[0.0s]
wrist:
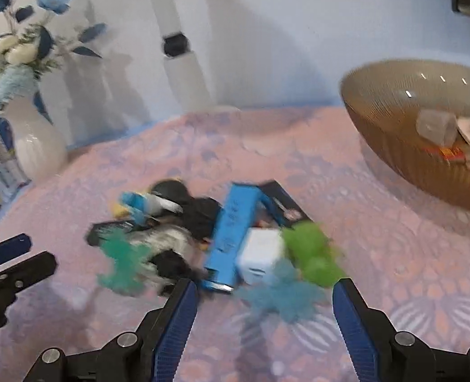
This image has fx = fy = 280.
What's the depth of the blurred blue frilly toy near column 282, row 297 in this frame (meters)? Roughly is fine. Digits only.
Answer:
0.15
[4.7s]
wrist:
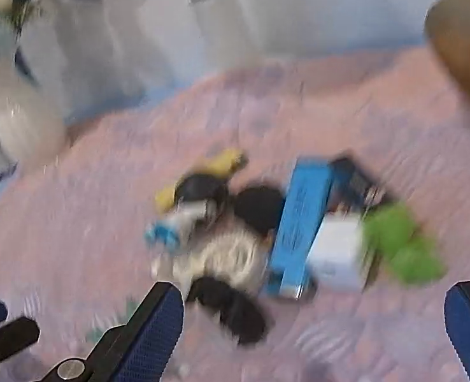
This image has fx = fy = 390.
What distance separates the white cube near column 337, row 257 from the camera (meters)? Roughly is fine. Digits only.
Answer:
0.18
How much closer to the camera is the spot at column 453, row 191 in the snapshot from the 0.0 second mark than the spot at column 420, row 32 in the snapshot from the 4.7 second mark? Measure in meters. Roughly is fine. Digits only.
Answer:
0.25
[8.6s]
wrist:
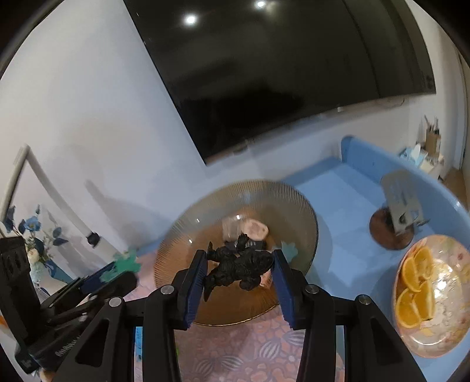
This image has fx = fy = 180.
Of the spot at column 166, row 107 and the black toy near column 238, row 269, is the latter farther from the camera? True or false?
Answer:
false
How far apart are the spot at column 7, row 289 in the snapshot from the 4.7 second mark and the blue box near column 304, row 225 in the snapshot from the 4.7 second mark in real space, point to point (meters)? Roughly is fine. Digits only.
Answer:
0.30
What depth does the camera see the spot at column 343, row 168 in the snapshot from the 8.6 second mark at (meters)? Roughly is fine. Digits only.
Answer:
0.40
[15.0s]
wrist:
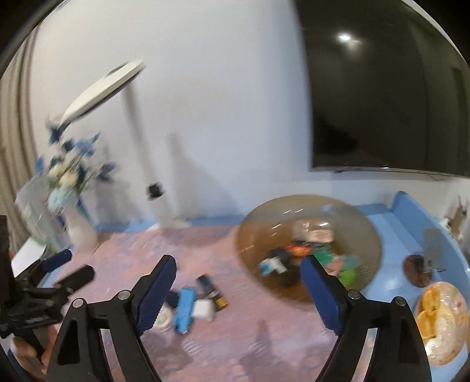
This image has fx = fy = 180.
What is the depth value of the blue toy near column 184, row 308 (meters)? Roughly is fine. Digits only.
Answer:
0.25
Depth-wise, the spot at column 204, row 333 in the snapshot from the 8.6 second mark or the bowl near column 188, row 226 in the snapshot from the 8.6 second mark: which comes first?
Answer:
spot at column 204, row 333 in the snapshot from the 8.6 second mark
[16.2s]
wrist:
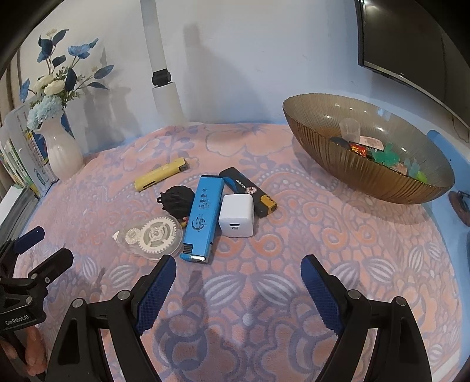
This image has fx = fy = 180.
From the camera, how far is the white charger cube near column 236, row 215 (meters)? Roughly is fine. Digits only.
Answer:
0.14
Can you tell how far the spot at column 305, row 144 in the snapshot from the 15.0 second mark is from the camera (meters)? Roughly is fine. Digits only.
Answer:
0.39
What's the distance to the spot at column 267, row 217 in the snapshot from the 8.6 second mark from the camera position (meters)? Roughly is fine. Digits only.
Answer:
0.33
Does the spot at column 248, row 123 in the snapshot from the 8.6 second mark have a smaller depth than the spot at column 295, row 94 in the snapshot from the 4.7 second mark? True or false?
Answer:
true
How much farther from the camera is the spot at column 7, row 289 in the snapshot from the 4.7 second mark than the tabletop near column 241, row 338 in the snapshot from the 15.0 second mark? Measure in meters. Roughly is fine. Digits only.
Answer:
0.11
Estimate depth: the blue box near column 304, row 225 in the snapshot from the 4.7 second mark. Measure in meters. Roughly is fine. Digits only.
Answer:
0.21
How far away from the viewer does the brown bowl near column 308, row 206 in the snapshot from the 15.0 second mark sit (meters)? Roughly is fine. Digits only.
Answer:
0.39
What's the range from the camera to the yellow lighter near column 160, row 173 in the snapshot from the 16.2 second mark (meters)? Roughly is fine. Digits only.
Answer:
0.23
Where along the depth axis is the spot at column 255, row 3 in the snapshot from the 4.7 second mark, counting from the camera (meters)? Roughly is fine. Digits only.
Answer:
0.43
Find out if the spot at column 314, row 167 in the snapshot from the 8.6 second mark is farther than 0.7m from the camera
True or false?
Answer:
false
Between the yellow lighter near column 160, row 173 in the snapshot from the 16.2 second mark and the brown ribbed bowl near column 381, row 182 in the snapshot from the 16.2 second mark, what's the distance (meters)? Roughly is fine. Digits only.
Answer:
0.25
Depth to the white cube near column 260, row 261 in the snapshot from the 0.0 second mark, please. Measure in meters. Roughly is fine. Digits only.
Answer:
0.16
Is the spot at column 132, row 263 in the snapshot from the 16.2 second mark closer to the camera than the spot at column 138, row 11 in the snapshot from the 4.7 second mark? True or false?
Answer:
true
